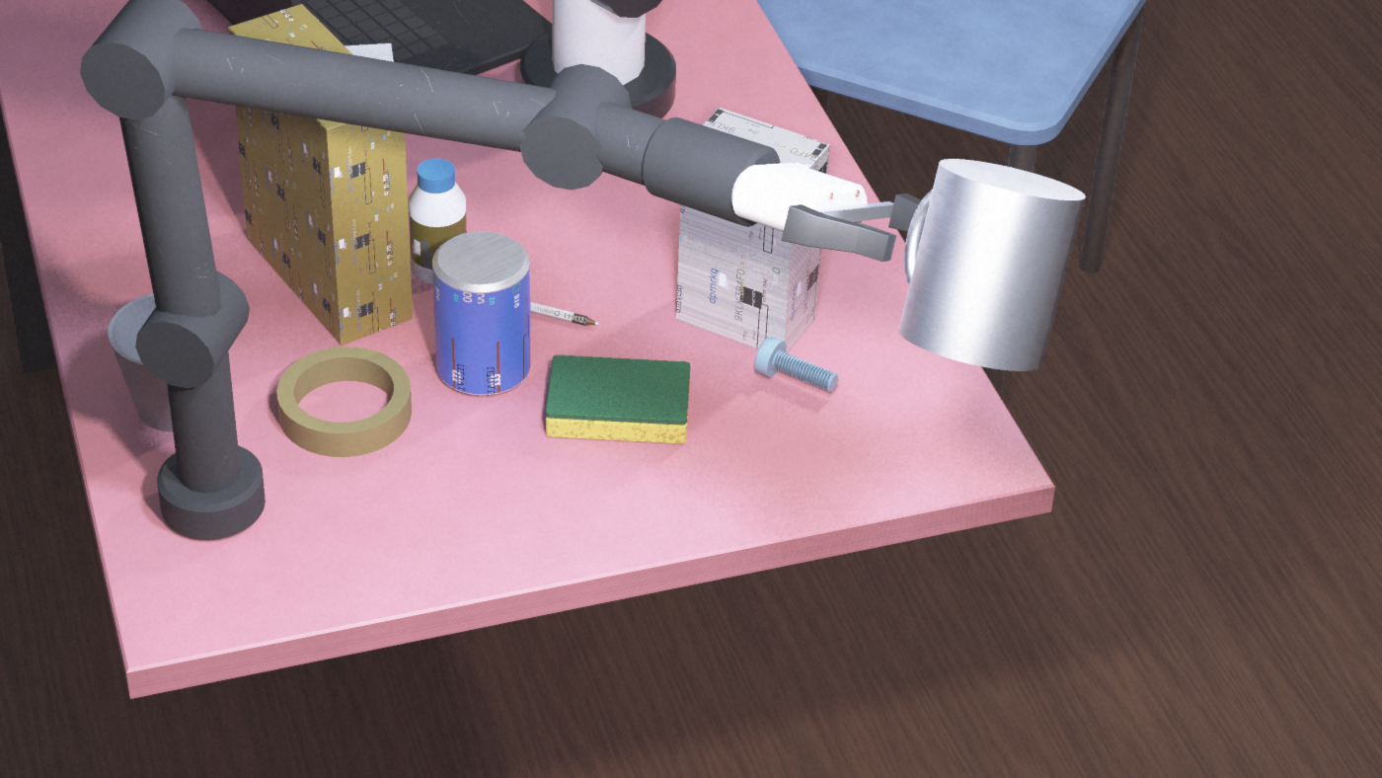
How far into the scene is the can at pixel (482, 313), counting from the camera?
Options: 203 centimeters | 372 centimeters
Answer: 203 centimeters
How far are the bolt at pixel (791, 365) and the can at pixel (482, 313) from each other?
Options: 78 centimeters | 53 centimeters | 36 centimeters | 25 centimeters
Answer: 25 centimeters
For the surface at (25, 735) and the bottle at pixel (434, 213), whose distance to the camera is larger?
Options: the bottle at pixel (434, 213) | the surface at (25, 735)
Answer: the surface at (25, 735)
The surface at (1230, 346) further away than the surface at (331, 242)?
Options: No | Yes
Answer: Yes
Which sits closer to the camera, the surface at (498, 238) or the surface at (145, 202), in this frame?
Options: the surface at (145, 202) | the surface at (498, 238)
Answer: the surface at (145, 202)
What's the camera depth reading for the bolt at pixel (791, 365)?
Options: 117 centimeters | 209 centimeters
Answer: 209 centimeters
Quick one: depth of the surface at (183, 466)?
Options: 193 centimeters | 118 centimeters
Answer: 193 centimeters
